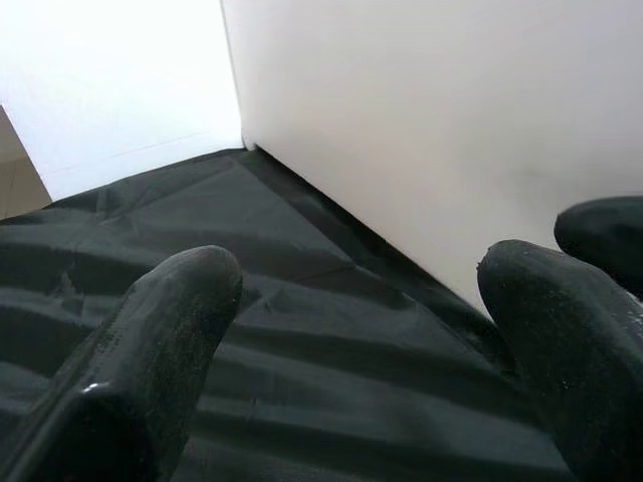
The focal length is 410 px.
> Estimate how far pixel (11, 24) lies from pixel (580, 321) in the physical scene. In inches, please.
21.1
> Estimate how far pixel (184, 396) lies from pixel (491, 296) in the physical scene. In inches, please.
2.7
> Estimate how far pixel (463, 388) lies from pixel (516, 358) in the physical scene. In inches, please.
5.0
> Is pixel (516, 358) in excess of 2.1 in from the lens?
Yes
> How far off is pixel (184, 396) from whoever took this picture? In inches, please.
2.8
> Quick one: depth of pixel (491, 296)? In inches, please.
3.7
